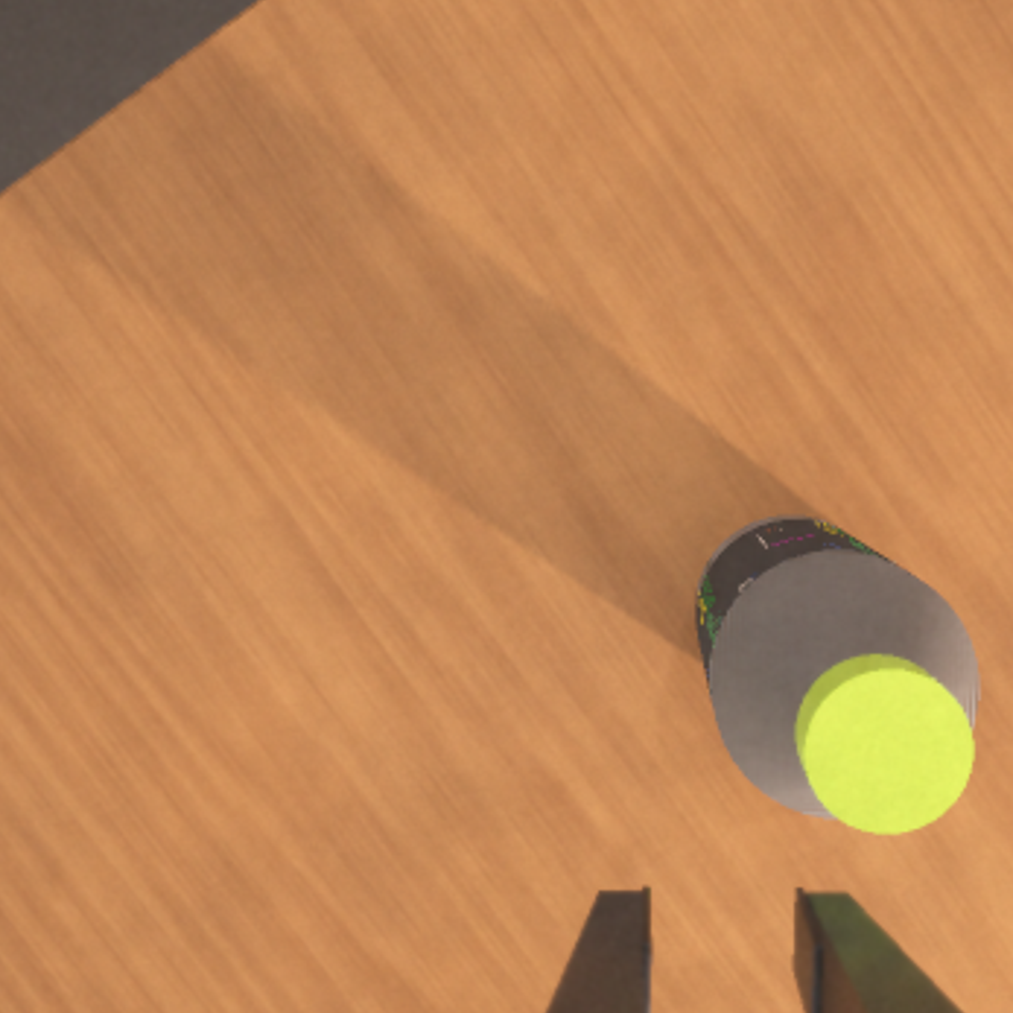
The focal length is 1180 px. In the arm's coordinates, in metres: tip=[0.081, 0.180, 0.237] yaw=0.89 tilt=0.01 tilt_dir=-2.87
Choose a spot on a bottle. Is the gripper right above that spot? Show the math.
Bottle: pixel (839, 675)
Where the gripper would land: (676, 600)
Error right in the picture ≈ 0.027 m
Error up in the picture ≈ 0.010 m, after correcting for the viewing angle (in raw pixels, the point is below the landing spot)
Picture right, in the arm's axes = (cos(yaw), sin(yaw)) = (cos(0.89), sin(0.89)) = (0.629, 0.777)
Picture up, in the arm's axes = (-sin(yaw), cos(yaw)) = (-0.777, 0.629)
Move = error right × picture right + error up × picture up = 0.027 × (0.629, 0.777) + 0.010 × (-0.777, 0.629) = (0.009, 0.027) m
Target = tip + move = (0.081, 0.180) + (0.009, 0.027) = (0.090, 0.207) m
Length of the move = √(0.009² + 0.027²) = 0.028 m
Lined up (within 0.02 m)? 0.028 ≥ 0.02, so no
